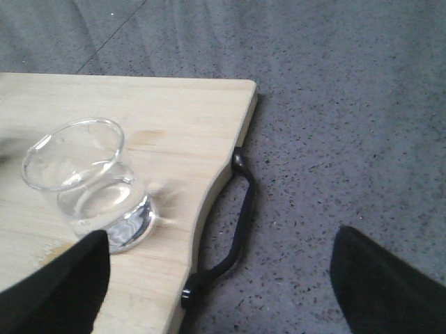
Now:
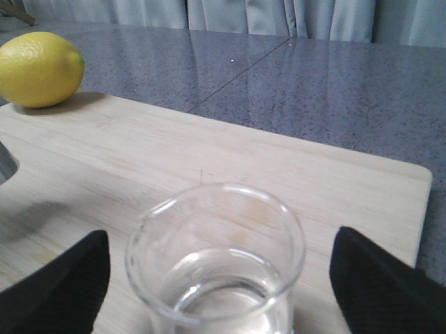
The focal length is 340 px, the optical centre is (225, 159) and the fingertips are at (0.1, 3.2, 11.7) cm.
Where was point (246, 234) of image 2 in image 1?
[128, 154]
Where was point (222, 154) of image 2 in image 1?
[106, 103]
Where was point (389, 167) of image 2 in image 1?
[227, 85]
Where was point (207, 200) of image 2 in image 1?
[74, 135]
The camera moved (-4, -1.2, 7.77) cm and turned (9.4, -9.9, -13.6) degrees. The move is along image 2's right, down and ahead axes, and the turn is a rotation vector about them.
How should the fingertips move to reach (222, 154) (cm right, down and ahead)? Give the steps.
Same point in image 1: (106, 103)
Lens distortion: small
Without the rotation = (106, 103) rotated by (-9.4, 9.9, 13.6) degrees = (179, 142)
Shift in x = 179 - 222 = -43 px
Pixels from centre = 179 - 225 = -46 px
Depth = (focal length * move right - pixels from centre * move ahead) / shift = (340 * (-4) - (-46) * 7.77) / (-43) = (-1360 - (-357.42)) / (-43) = -1002.58 / (-43) = 23.3 cm
Right of the camera = (x - centre x) * depth / focal length = (222 - 225) * 23.3 / 340 = -0.2 cm
Down from the camera = (y - centre y) * depth / focal length = (154 - 159) * 23.3 / 340 = -0.3 cm
Offset = (right, down, depth) - fingertips = (-0.2, -0.3, 23.3) - (0.1, 3.2, 11.7) = (-0.3, -3.5, 11.6) cm
Between the fingers? no
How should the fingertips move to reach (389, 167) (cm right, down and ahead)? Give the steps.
Same point in image 1: (227, 85)
Lens distortion: small
Without the rotation = (227, 85) rotated by (-9.4, 9.9, 13.6) degrees = (296, 150)
Shift in x = 296 - 389 = -93 px
Pixels from centre = 296 - 225 = 71 px
Depth = (focal length * move right - pixels from centre * move ahead) / shift = (340 * (-4) - 71 * 7.77) / (-93) = (-1360 - 551.67) / (-93) = -1911.67 / (-93) = 20.6 cm
Right of the camera = (x - centre x) * depth / focal length = (389 - 225) * 20.6 / 340 = 9.9 cm
Down from the camera = (y - centre y) * depth / focal length = (167 - 159) * 20.6 / 340 = 0.5 cm
Offset = (right, down, depth) - fingertips = (9.9, 0.5, 20.6) - (0.1, 3.2, 11.7) = (9.8, -2.7, 8.9) cm
Between the fingers? no
